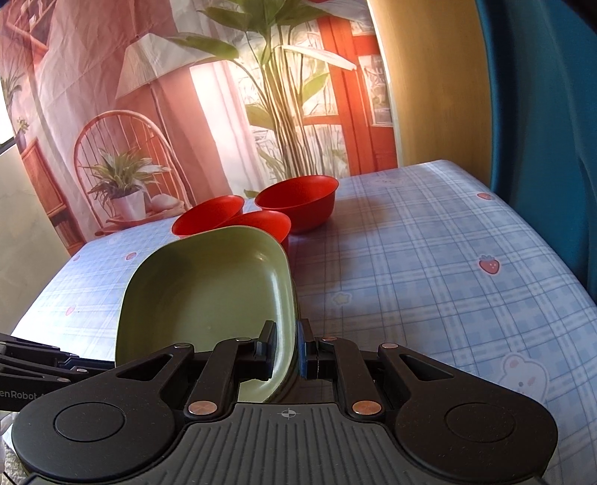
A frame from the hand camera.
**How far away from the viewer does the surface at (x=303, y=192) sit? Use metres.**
It's 0.417 metres away.

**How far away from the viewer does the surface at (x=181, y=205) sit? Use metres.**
It's 0.704 metres away.

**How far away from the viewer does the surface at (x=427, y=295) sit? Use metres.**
It's 0.232 metres away.

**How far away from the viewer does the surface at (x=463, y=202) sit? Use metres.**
It's 0.333 metres away.

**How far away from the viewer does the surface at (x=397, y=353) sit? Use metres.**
It's 0.081 metres away.

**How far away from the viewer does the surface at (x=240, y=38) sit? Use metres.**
It's 0.422 metres away.

